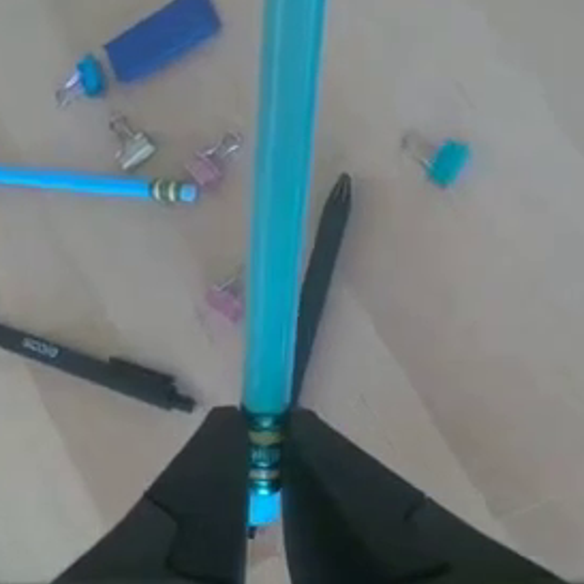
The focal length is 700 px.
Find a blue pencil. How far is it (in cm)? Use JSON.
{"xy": [161, 189], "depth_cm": 29.2}
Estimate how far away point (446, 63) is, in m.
0.258
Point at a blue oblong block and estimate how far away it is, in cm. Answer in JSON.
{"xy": [180, 26], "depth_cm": 29.4}
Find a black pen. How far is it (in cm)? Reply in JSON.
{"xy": [133, 379], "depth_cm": 28.9}
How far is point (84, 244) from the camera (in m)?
0.309
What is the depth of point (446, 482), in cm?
25.1
